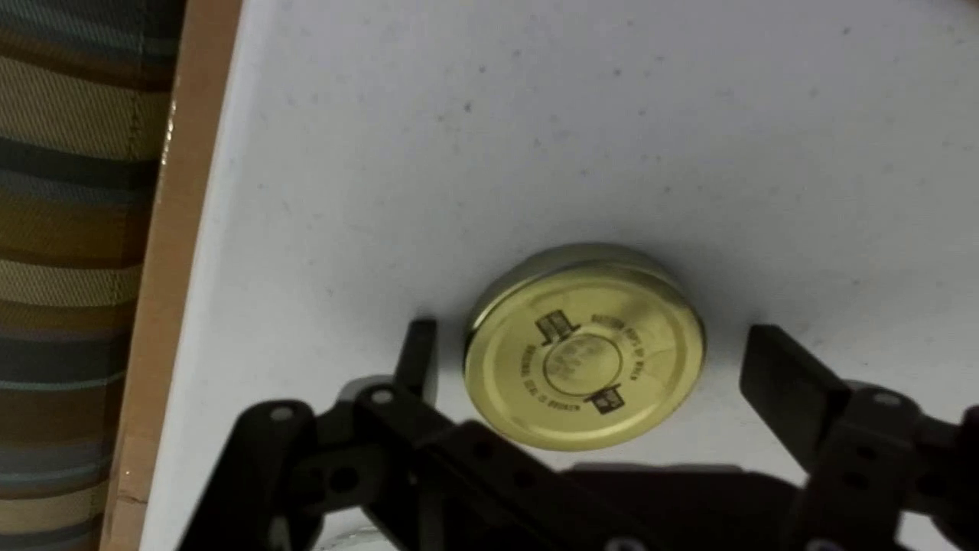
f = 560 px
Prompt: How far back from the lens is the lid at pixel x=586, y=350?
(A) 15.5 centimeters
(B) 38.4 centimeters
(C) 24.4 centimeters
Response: (A) 15.5 centimeters

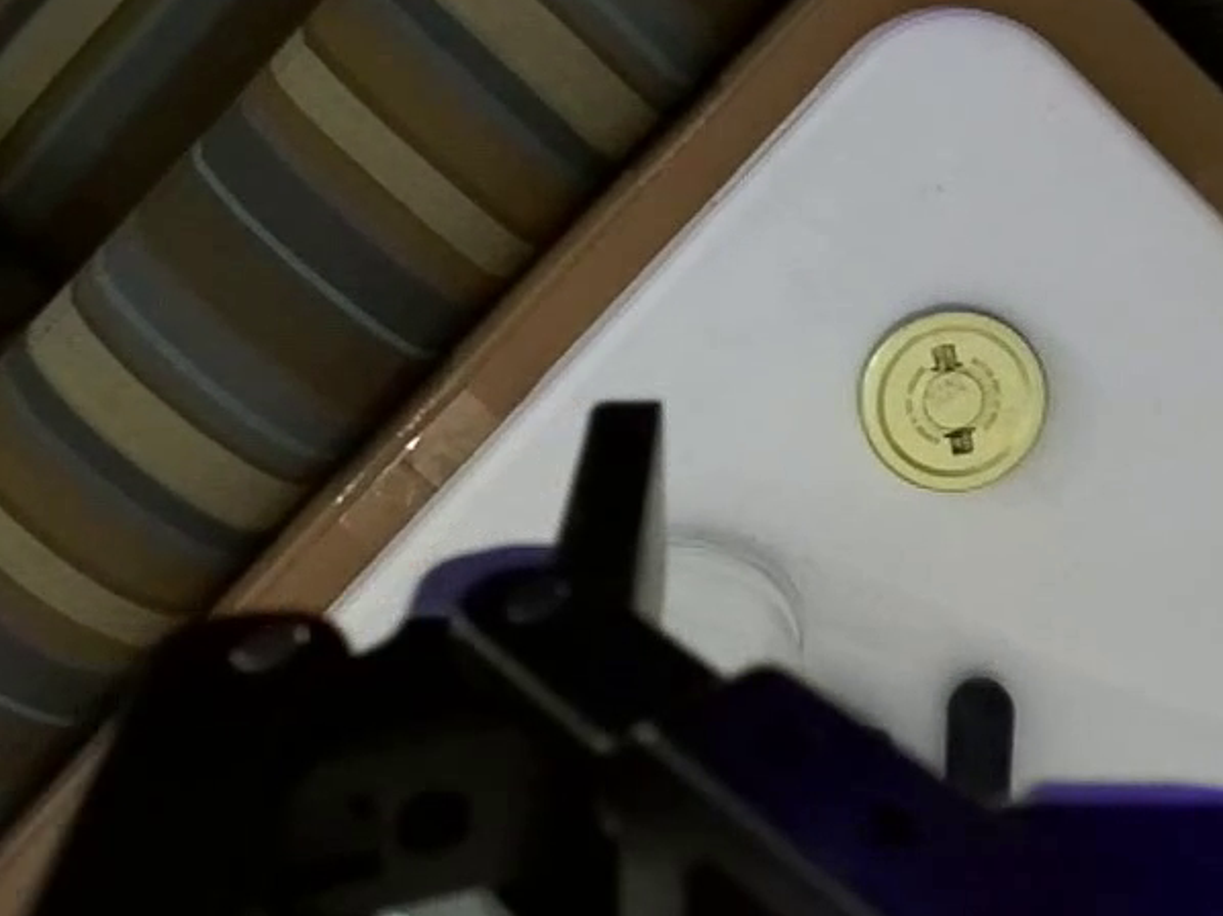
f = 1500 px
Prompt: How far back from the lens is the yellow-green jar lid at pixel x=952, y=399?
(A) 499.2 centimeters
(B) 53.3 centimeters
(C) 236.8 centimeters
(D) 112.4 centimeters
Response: (B) 53.3 centimeters

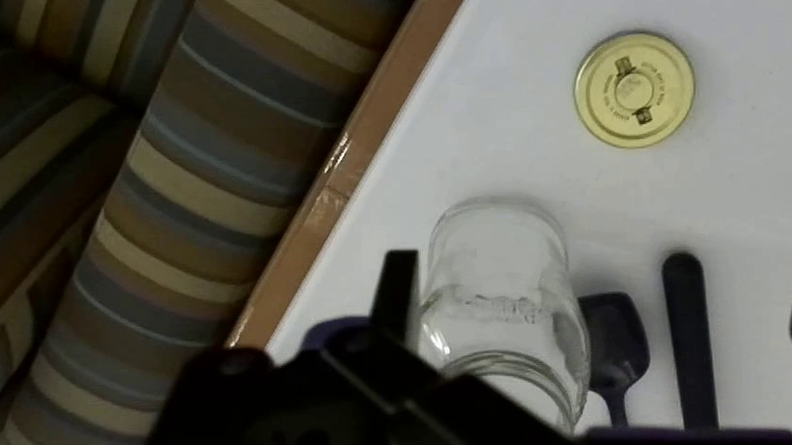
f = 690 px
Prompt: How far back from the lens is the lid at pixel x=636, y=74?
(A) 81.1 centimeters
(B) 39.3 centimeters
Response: (B) 39.3 centimeters

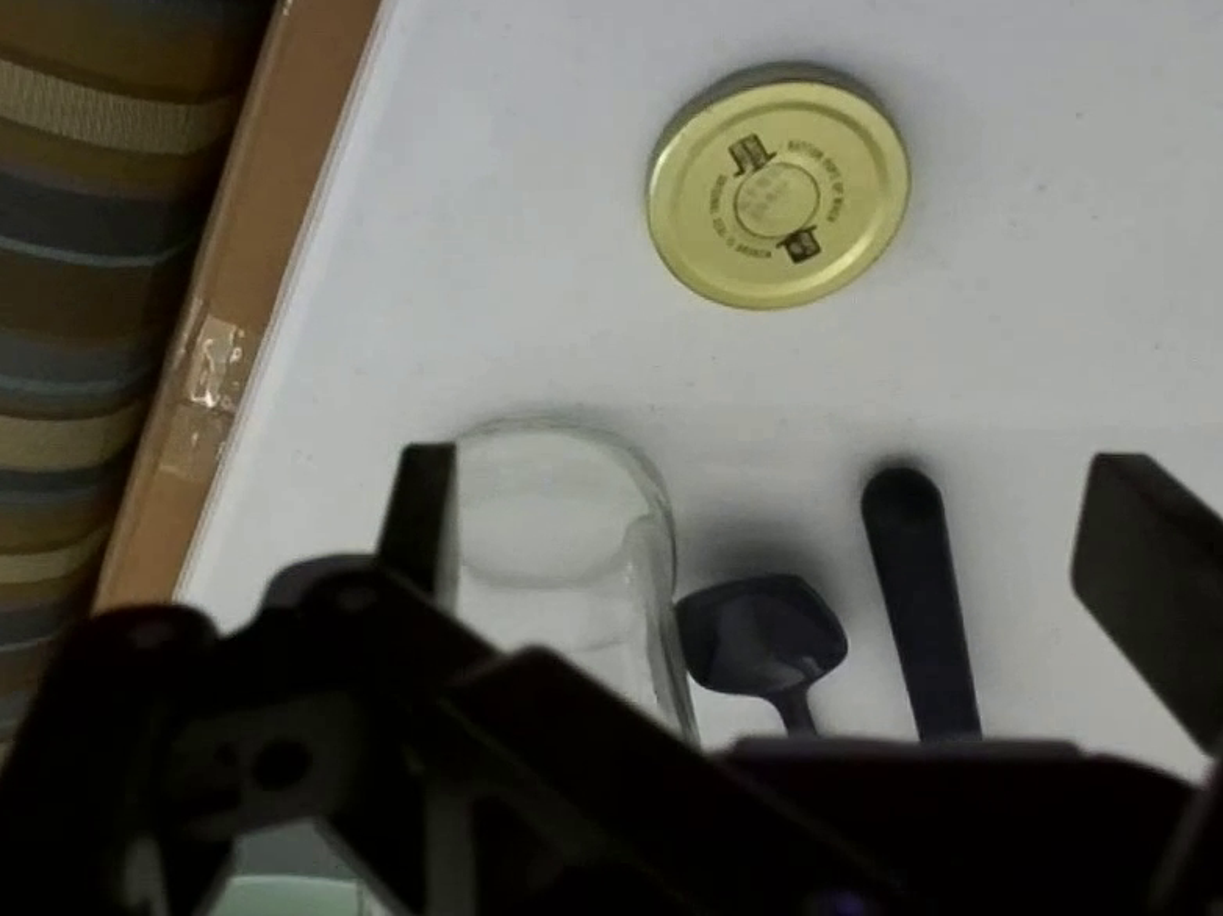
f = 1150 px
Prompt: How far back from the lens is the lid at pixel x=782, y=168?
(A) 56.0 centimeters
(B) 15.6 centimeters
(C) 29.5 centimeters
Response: (C) 29.5 centimeters

